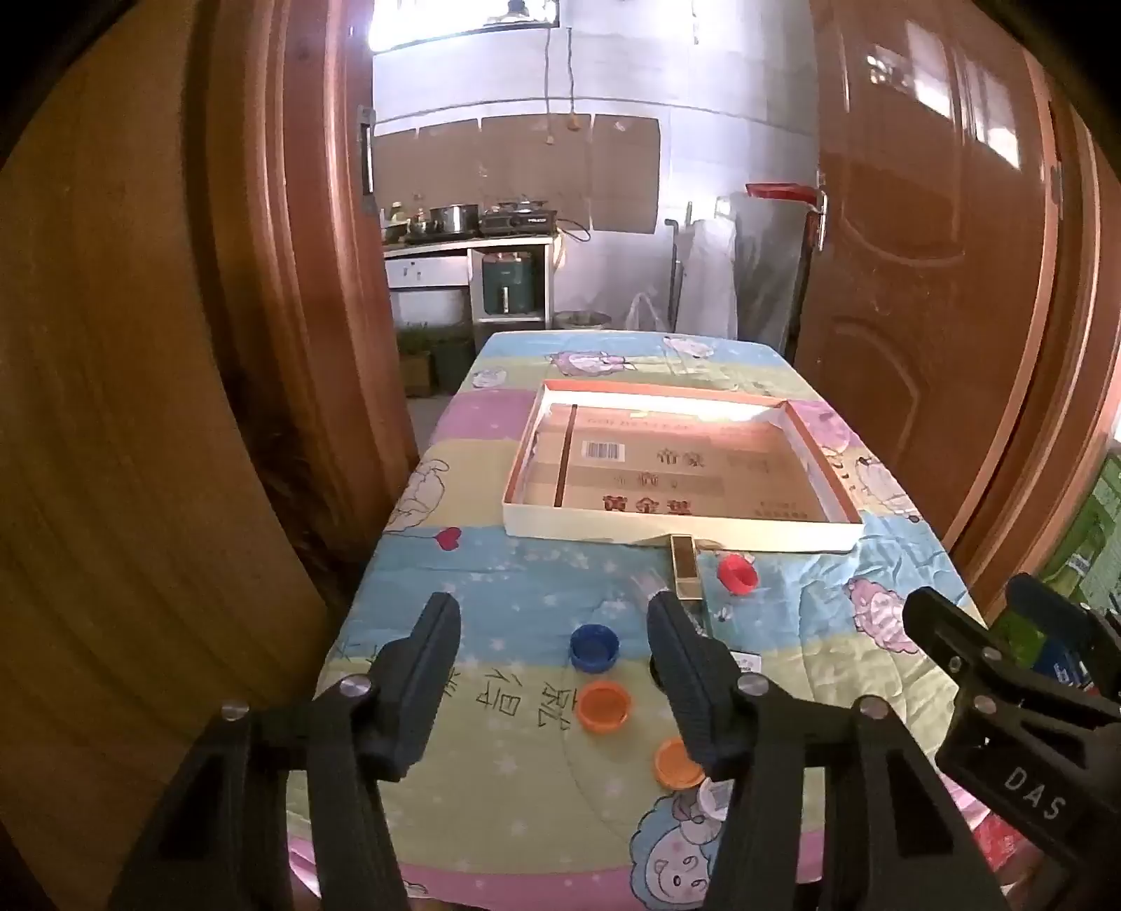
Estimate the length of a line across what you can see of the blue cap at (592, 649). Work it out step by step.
Real size ≈ 3.2 cm
Opposite edges: (568, 649), (619, 649)
Apparent size = 619 - 568 = 51 px
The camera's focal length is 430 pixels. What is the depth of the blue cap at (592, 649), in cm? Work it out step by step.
Distance from the camera = focal length * real size / apparent size = 430 * 3.2 / 51 = 27.0 cm
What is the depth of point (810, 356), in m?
1.065
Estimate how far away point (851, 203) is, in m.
0.690
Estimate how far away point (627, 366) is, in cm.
61.1
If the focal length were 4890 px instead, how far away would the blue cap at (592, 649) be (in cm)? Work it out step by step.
Distance from the camera = focal length * real size / apparent size = 4890 * 3.2 / 51 = 306.8 cm
